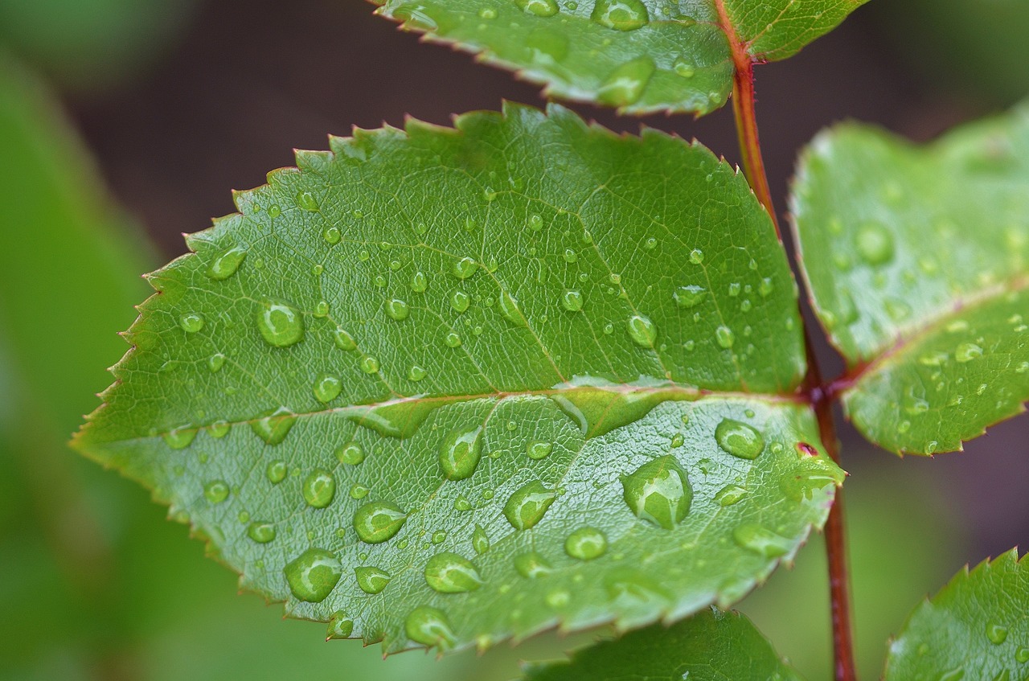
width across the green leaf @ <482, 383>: 4 cm
